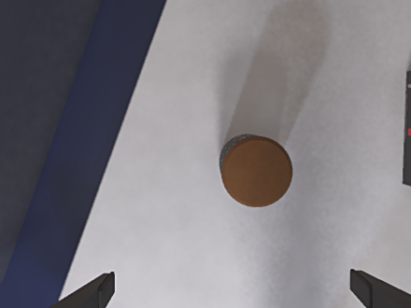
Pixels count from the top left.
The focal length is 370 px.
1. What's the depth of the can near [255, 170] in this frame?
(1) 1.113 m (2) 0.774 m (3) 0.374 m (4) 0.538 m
(3) 0.374 m
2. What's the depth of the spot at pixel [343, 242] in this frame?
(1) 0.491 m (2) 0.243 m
(1) 0.491 m
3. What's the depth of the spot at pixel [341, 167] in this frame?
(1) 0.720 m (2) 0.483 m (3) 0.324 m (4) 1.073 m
(2) 0.483 m
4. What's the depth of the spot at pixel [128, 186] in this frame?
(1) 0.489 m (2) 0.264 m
(1) 0.489 m
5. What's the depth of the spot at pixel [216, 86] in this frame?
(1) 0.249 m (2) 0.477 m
(2) 0.477 m
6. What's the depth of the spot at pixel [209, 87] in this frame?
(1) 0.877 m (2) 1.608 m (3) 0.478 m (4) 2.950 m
(3) 0.478 m
